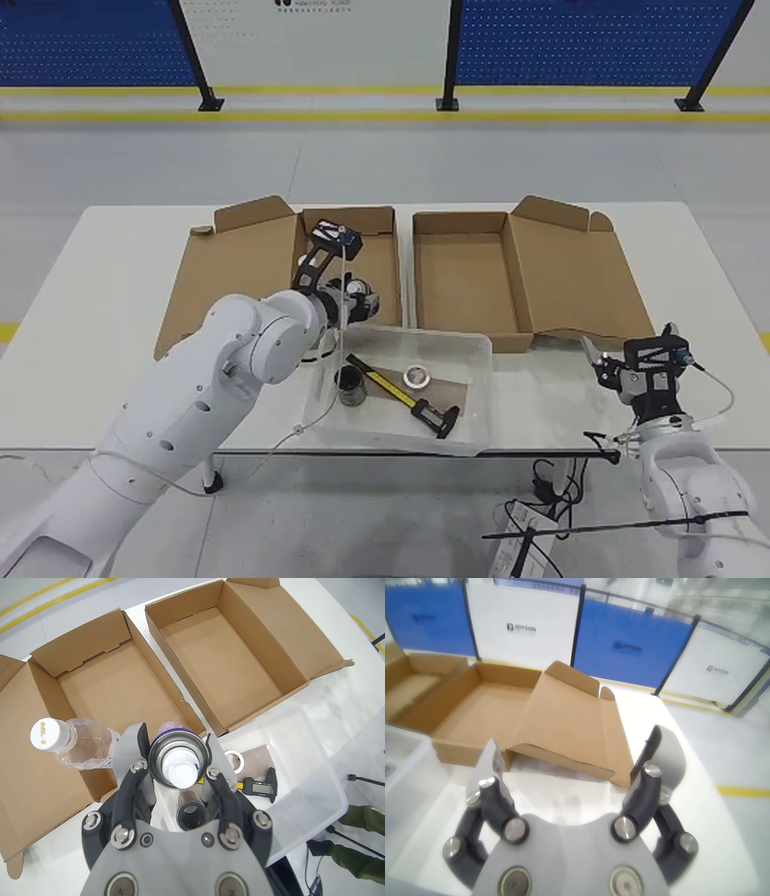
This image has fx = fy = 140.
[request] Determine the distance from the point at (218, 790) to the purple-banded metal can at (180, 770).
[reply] About 2.5 cm
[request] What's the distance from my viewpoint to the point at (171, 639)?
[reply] About 34.9 cm
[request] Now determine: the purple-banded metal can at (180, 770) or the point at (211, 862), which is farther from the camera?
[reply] The purple-banded metal can at (180, 770)
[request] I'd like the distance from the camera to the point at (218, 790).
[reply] About 8.4 cm
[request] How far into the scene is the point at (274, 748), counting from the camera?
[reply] About 32.0 cm
